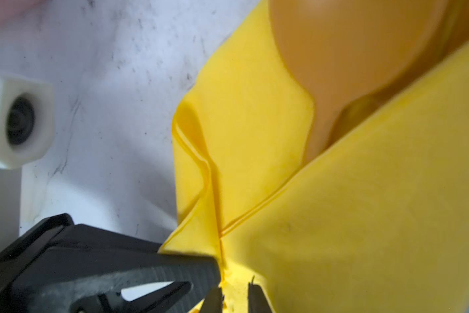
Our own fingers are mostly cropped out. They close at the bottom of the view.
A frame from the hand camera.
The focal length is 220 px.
Question: left or right to line up w/ the orange spoon at <347, 28>?
Answer: right

Question: how far ahead along the gripper direction is the orange spoon at <347, 28>
Answer: 0.5 cm

Question: For pointing straight at the orange spoon at <347, 28>, is the needed shift up or down in the camera frame?
Answer: up

